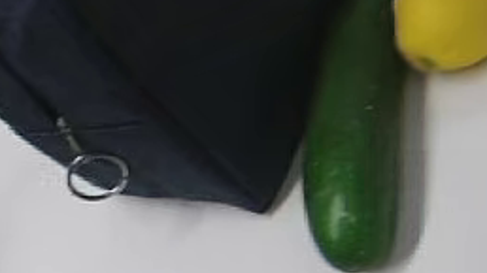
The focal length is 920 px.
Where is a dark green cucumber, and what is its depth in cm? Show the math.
Pixel: (352, 147)
Edges: (311, 110), (400, 114)
Apparent size = √((400 − 311)² + (114 − 110)²) = 89 px
True size ≈ 4.0 cm
Depth = focal length × true size ÷ apparent size = 920 × 4.0 ÷ 89 = 41.3 cm
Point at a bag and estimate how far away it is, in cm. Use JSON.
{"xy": [136, 6], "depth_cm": 37.2}
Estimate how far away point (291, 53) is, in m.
0.447
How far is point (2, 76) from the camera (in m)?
0.420
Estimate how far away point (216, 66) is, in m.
0.417
